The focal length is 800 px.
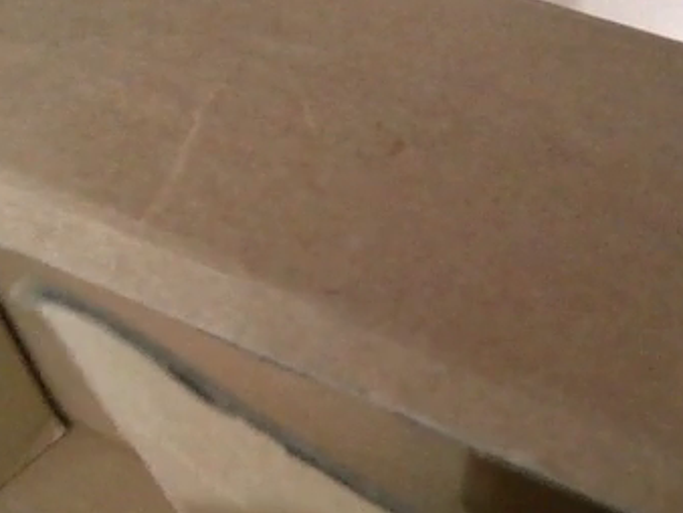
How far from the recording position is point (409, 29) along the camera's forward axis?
0.080m

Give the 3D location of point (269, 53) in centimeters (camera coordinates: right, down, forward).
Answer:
(-0.7, -1.9, 7.8)

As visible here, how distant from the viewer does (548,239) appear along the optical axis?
6.0 cm

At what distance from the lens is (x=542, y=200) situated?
6.3 centimetres

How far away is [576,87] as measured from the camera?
73 millimetres

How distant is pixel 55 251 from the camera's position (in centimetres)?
6.6

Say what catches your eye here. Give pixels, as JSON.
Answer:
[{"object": "box", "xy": [350, 200]}]

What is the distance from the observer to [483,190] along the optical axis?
64 millimetres

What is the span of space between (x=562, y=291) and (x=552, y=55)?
0.030m

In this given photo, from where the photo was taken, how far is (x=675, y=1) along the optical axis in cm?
23.0

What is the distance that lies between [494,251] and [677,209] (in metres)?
0.016

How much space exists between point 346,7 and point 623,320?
0.045m

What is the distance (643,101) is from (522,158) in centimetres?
1.3

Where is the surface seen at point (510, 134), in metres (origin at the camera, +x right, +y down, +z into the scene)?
(0.015, -0.011, 0.069)

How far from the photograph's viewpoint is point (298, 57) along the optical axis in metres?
0.078
